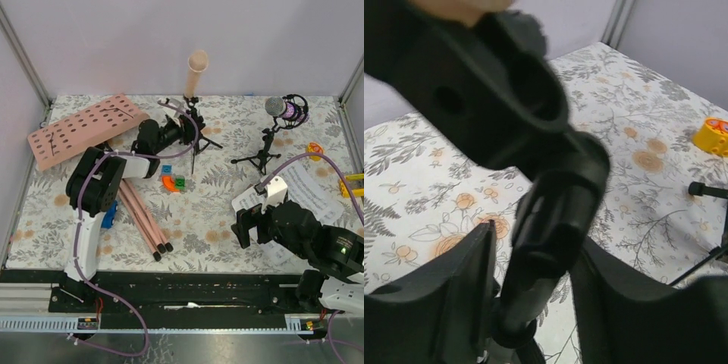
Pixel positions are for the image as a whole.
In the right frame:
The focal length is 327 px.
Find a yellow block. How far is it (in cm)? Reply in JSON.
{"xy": [721, 136], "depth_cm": 42.7}
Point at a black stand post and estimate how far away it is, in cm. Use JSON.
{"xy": [545, 236], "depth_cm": 6.8}
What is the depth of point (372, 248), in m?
0.26
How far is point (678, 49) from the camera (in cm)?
60.0
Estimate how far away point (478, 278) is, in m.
0.10
